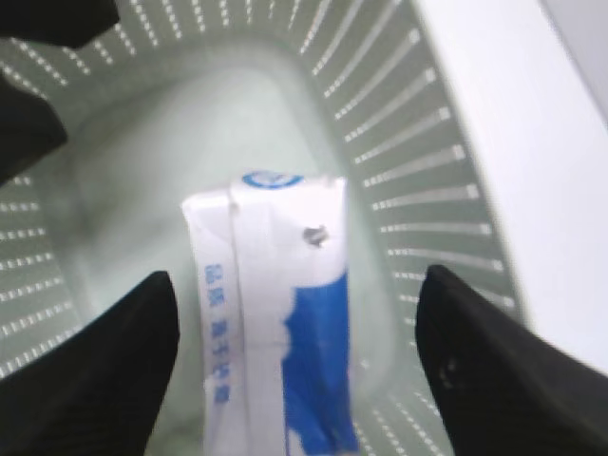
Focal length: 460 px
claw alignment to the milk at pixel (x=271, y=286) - 0.7 cm left, then 0.9 cm up
